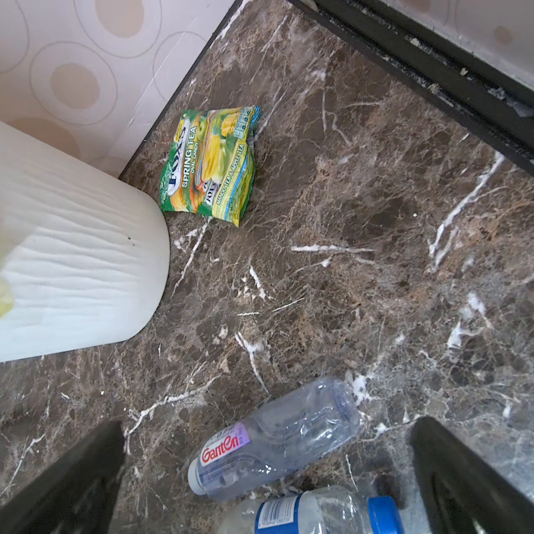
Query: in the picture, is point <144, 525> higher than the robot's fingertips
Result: No
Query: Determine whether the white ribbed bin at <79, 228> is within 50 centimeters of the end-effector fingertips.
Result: Yes
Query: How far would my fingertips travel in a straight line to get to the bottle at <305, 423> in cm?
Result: 16.6
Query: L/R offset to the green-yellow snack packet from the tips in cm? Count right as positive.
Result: -6.6
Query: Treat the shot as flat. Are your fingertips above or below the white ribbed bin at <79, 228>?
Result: Below
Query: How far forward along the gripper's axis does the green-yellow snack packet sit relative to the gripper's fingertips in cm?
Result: 29.4
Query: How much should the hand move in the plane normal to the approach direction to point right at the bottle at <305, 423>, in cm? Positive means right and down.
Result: (3.2, 12.9)
